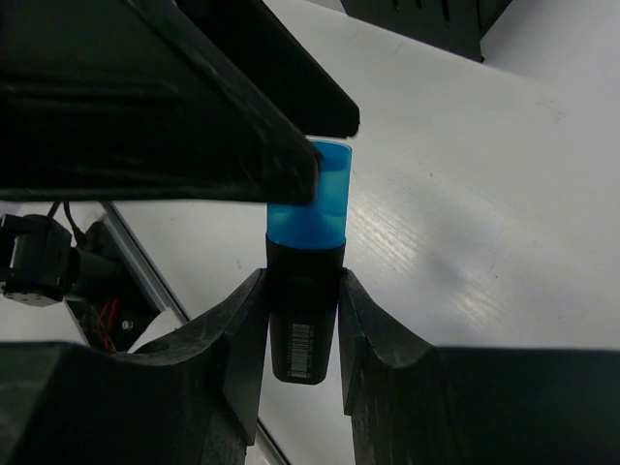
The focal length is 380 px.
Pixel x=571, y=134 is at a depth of 12.3 inches.
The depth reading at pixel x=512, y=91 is 13.6 inches.
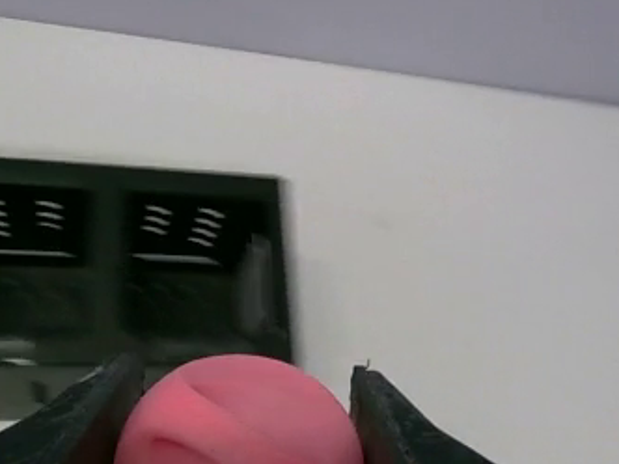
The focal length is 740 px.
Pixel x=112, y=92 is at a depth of 21.7 inches.
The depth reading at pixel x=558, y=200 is 25.2 inches.
